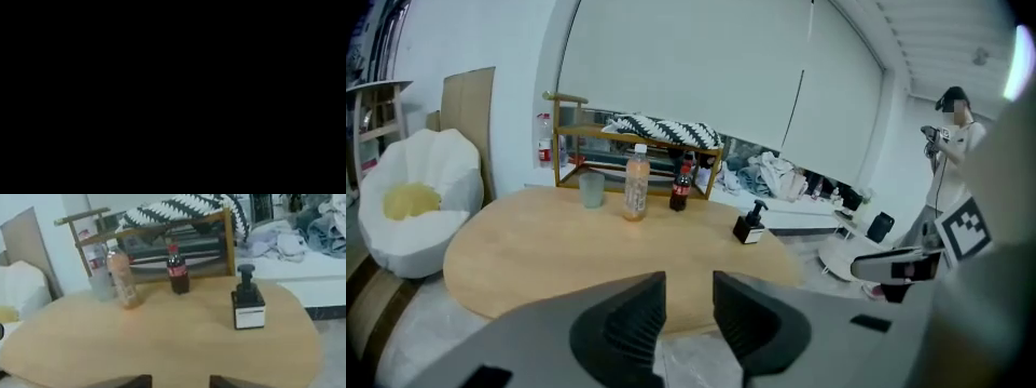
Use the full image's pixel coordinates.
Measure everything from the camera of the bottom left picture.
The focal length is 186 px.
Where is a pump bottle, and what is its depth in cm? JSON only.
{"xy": [249, 302], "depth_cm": 37.7}
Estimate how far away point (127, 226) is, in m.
0.69
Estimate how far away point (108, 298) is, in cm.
67.4
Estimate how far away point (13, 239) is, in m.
1.29
